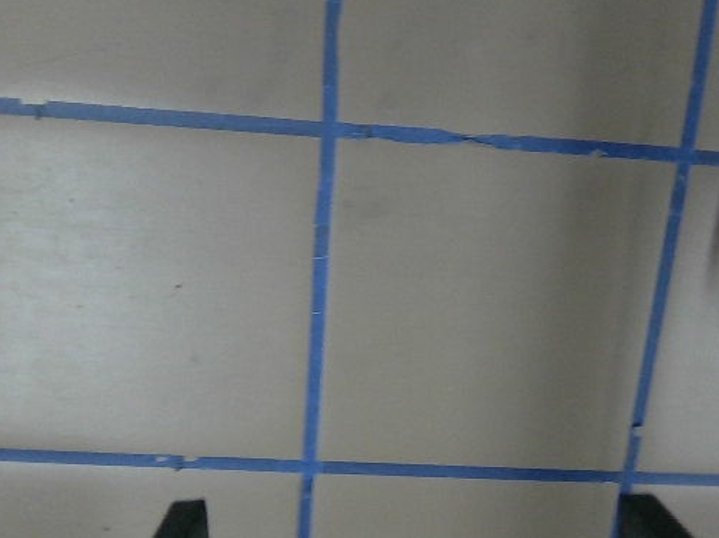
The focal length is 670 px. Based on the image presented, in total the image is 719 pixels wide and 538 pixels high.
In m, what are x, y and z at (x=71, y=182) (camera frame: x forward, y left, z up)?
(0.427, 0.183, 0.055)

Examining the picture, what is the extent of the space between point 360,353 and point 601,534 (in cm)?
23.8

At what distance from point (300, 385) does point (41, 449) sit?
0.19m

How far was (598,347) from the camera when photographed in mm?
476

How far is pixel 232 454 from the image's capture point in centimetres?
48.0

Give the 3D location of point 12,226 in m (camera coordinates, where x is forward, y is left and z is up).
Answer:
(0.432, 0.223, 0.027)

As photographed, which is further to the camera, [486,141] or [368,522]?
[368,522]

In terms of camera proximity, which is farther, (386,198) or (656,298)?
(656,298)

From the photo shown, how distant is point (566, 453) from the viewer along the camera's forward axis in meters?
0.49

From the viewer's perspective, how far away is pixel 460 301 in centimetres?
46.2

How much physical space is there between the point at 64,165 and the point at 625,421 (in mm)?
425

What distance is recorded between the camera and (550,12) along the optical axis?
0.42 meters

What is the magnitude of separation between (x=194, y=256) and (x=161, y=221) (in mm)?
31

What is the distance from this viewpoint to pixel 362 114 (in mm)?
428

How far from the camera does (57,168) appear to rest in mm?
425

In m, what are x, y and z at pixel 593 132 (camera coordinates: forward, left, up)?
(0.439, -0.153, 0.089)

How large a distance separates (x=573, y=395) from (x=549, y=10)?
0.26 metres

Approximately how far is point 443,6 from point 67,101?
24.0 cm

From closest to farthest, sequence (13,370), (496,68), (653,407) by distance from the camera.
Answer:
(496,68), (13,370), (653,407)

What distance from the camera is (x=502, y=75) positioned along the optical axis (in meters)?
0.43

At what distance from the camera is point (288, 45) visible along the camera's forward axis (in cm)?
41.5

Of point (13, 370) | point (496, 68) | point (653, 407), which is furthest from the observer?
point (653, 407)
